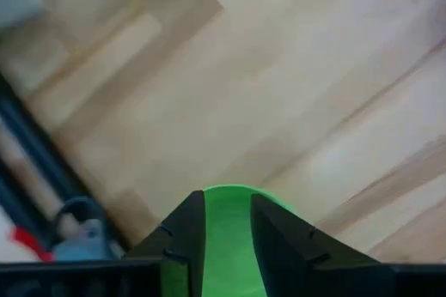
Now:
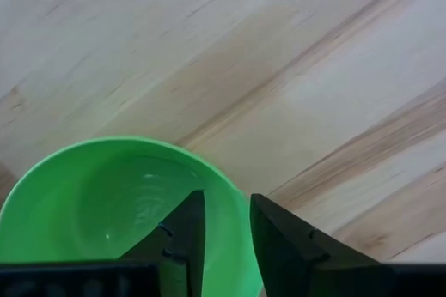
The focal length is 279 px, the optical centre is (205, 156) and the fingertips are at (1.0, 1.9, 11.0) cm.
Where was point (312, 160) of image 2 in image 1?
[346, 198]
